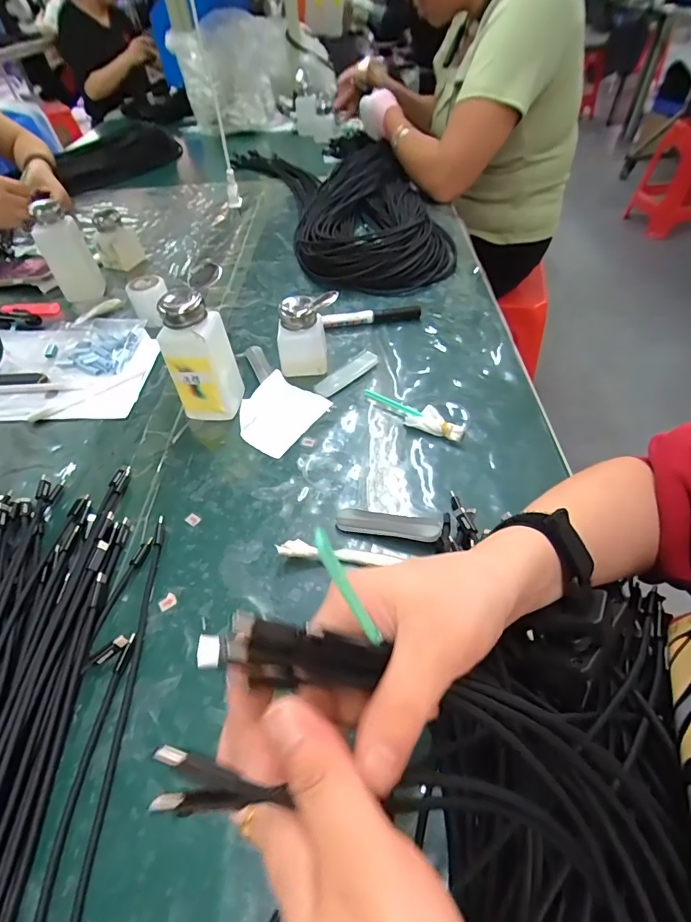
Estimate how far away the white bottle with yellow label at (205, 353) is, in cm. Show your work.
Edge pixels: (176, 287), (221, 421)
Physical size: about 13.9 cm
Size in pixels = sqrt((221 - 176)^2 + (421 - 287)^2) = 141 px
Focal length: about 440 px
Depth = focal length * physical size / size in pixels = 440 * 13.9 / 141 = 43.4 cm
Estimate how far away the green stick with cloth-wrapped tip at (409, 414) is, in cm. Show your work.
Edge pixels: (365, 394), (465, 433)
Physical size: about 10.8 cm
Size in pixels = sqrt((465 - 365)^2 + (433 - 394)^2) = 107 px
Depth = focal length * physical size / size in pixels = 440 * 10.8 / 107 = 44.4 cm
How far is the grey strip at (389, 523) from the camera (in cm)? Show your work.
Edge pixels: (335, 520), (442, 531)
Physical size: about 8.7 cm
Size in pixels = sqrt((442 - 335)^2 + (531 - 520)^2) = 108 px
Depth = focal length * physical size / size in pixels = 440 * 8.7 / 108 = 35.4 cm
